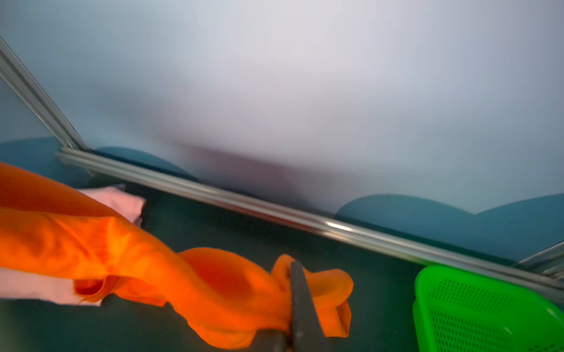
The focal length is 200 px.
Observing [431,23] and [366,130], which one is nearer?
[431,23]

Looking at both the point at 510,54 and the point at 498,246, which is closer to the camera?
the point at 510,54

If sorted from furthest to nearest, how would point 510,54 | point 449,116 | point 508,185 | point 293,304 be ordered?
point 508,185 > point 449,116 > point 510,54 > point 293,304

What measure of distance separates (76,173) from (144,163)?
0.714ft

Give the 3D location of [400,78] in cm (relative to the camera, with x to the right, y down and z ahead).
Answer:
(14.6, -10.3, 24.2)

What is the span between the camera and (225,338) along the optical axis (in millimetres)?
78

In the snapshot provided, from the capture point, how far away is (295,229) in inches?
20.54

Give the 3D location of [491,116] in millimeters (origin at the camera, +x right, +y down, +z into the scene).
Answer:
(260, -58, 244)

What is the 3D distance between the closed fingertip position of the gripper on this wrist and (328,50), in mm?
250

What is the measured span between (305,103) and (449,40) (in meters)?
0.174

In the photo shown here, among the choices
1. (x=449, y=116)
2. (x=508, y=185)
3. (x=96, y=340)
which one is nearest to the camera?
(x=449, y=116)

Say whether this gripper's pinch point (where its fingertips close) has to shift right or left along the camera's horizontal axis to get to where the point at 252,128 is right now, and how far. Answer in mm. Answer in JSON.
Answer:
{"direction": "left", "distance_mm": 53}

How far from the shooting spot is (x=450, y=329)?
15.54 inches

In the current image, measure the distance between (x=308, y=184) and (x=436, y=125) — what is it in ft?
0.769

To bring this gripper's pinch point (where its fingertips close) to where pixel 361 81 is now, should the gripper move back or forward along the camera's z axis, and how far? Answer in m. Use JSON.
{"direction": "forward", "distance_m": 0.163}

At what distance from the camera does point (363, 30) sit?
224mm

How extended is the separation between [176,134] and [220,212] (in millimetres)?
222

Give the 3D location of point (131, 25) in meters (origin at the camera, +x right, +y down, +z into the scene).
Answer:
(-0.233, -0.205, 0.305)

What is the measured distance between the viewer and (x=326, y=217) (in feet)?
1.542

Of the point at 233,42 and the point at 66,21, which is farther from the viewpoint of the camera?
the point at 66,21

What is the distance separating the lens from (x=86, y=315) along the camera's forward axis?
0.391m

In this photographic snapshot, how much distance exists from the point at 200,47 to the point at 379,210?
441 mm

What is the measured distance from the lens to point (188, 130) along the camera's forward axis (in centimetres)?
42.4

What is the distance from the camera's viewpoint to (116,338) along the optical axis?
0.372 meters

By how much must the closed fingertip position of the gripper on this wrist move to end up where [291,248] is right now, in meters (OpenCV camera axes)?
(0.026, 0.140, 0.399)

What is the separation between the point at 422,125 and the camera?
273 mm

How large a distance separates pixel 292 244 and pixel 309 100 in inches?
13.53
